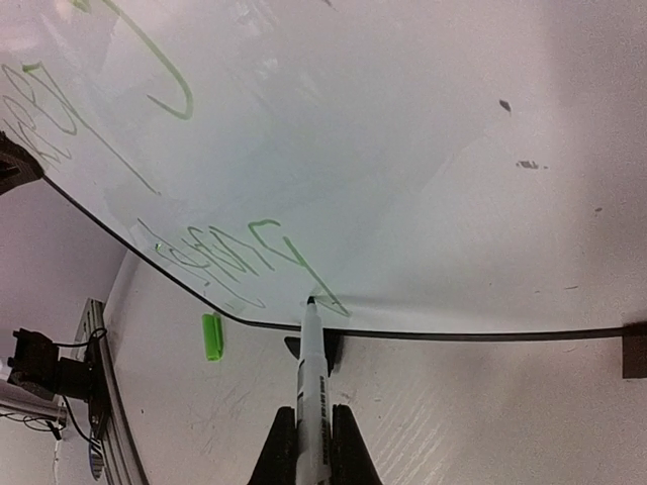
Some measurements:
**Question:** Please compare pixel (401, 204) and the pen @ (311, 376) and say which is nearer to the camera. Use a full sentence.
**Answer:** Between pixel (401, 204) and the pen @ (311, 376), the one closer to the camera is pixel (401, 204).

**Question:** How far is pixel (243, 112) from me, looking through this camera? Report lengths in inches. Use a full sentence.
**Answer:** The depth of pixel (243, 112) is 2.8 inches.

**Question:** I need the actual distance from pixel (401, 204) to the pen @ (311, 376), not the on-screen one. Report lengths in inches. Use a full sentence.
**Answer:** Measured in 3D, the distance from pixel (401, 204) to the pen @ (311, 376) is 2.4 inches.

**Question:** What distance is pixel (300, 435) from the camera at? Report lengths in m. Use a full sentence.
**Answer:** Pixel (300, 435) appears at a camera distance of 0.084 meters.

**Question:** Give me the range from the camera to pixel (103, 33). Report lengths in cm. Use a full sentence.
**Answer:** In camera coordinates, pixel (103, 33) has a depth of 6.0 centimeters.

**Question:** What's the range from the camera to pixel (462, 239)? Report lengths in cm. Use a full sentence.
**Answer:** Pixel (462, 239) appears at a camera distance of 8.0 centimeters.

